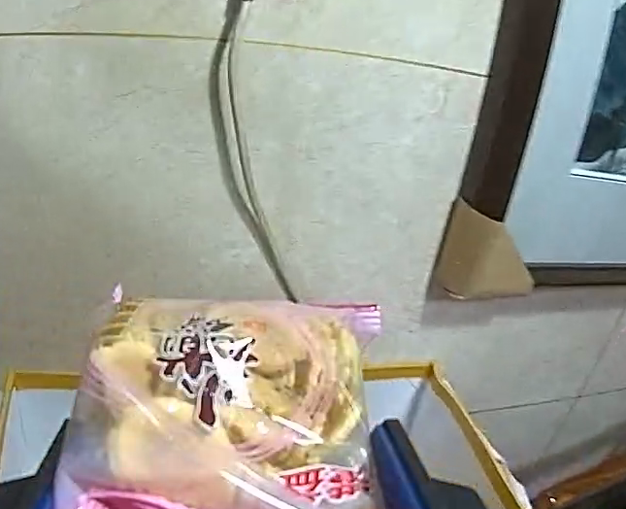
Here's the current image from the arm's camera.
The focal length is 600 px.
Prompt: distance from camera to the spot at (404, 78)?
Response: 46.7 cm.

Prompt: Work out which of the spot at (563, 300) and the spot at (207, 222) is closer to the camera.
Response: The spot at (207, 222).

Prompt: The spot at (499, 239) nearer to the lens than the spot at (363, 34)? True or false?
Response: False.

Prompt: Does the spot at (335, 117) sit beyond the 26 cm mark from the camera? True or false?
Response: True.

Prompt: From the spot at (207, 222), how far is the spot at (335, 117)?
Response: 13.5 cm.

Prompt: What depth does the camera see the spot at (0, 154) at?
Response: 40.0 cm.

